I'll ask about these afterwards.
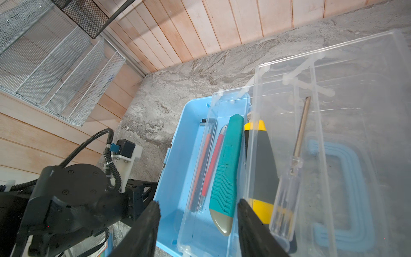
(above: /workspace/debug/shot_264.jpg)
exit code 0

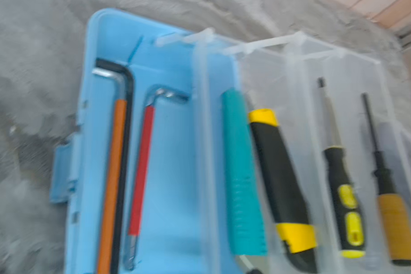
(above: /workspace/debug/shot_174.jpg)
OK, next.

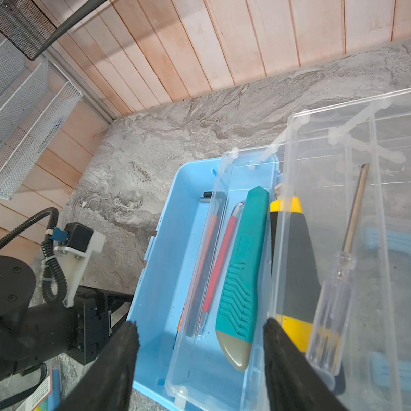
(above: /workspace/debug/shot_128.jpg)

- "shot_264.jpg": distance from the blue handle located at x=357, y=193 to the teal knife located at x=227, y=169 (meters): 0.167
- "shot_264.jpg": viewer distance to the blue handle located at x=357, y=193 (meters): 0.184
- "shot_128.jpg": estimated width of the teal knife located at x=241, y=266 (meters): 0.029
